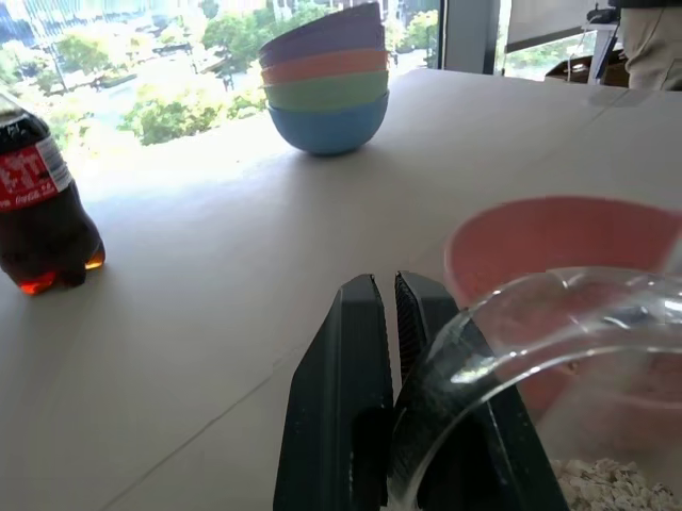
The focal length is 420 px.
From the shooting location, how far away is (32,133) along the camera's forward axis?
255 millimetres

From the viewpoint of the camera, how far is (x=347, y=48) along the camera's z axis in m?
0.375

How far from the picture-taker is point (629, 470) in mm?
138

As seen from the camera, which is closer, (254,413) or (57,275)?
(254,413)

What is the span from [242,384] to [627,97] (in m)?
0.594

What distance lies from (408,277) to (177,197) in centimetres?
37.6

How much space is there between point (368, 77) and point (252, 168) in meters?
0.157

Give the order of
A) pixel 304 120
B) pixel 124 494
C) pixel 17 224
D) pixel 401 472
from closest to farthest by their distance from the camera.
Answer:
pixel 401 472 → pixel 124 494 → pixel 17 224 → pixel 304 120

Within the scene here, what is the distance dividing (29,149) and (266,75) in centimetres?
23.8

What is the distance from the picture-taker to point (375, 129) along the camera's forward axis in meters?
0.452

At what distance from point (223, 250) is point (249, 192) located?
104 millimetres

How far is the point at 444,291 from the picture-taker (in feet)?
0.271

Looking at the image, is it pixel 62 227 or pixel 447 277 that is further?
pixel 62 227

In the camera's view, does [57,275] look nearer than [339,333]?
No

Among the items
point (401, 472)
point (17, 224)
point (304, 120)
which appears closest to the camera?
point (401, 472)

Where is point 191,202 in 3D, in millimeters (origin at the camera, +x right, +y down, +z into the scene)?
(-147, -52, 405)

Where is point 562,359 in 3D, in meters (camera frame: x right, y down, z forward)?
(0.034, 0.016, 0.066)

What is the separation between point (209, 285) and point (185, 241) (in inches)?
2.85

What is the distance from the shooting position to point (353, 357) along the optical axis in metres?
0.067

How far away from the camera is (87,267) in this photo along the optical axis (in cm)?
31.4

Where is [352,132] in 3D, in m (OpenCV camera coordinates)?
(0.008, -0.128, 0.435)

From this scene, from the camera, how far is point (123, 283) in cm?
30.3

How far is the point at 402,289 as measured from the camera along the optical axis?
8.8cm
